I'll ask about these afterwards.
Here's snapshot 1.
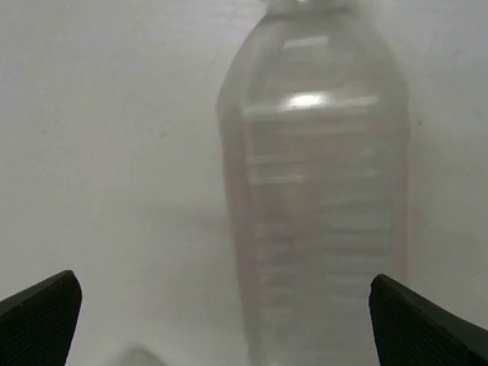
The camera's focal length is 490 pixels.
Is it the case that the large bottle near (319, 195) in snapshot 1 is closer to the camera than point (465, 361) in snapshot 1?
no
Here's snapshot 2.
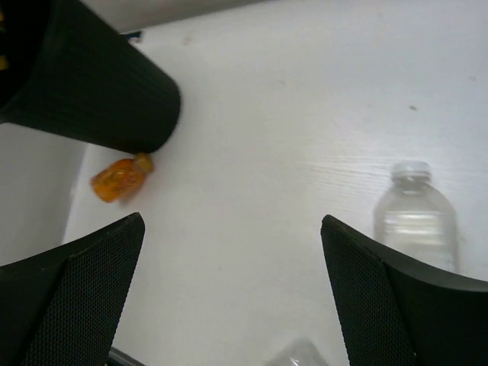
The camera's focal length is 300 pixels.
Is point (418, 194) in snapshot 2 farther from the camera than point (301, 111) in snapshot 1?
yes
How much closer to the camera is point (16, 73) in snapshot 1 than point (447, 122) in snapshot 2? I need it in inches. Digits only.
3.1
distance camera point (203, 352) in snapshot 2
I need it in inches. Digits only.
18.9
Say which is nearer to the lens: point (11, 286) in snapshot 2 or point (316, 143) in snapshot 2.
point (11, 286) in snapshot 2
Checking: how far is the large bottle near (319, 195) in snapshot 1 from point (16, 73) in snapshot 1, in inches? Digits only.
7.6
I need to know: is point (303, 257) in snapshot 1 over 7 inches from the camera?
yes
